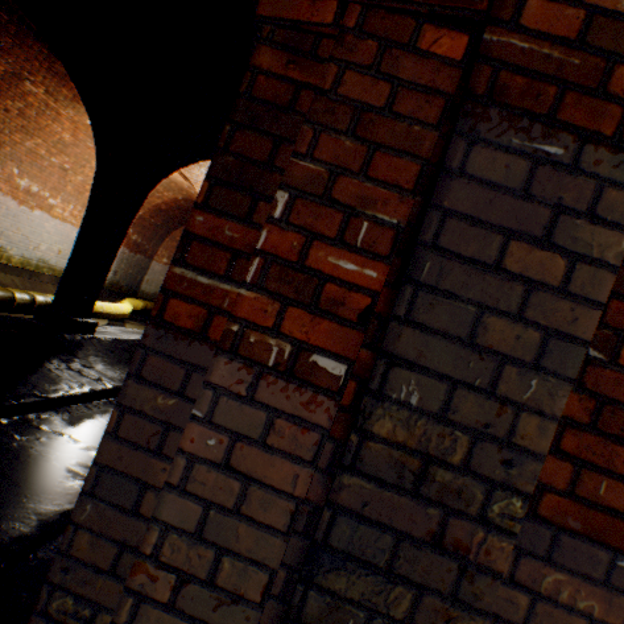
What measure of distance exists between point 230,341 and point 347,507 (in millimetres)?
507

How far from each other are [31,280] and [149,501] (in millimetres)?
13121

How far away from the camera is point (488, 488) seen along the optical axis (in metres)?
0.92

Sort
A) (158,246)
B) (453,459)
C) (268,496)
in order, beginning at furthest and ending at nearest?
(158,246) > (268,496) > (453,459)

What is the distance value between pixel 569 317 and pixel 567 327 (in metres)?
0.02

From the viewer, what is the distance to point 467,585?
91 cm

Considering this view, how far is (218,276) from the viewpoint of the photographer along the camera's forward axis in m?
1.32

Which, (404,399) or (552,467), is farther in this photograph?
(552,467)

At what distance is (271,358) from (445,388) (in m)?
0.45

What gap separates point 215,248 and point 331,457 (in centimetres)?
71

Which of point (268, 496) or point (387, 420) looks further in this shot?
point (268, 496)

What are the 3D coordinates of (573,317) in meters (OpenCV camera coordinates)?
(0.60, 0.01, 0.93)

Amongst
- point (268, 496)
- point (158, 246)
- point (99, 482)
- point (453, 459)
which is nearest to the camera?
point (453, 459)

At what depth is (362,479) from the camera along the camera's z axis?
96cm

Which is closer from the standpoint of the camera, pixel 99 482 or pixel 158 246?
pixel 99 482

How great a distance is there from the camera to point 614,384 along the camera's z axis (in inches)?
42.5

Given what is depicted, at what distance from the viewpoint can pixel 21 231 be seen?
11650 mm

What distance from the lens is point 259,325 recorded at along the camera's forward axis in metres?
1.12

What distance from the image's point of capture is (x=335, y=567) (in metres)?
0.96

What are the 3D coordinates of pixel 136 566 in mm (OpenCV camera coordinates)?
(-448, 658, 1104)

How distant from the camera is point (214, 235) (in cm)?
133

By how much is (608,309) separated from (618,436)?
0.34 meters

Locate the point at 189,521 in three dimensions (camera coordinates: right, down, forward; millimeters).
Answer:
(-313, 542, 1098)
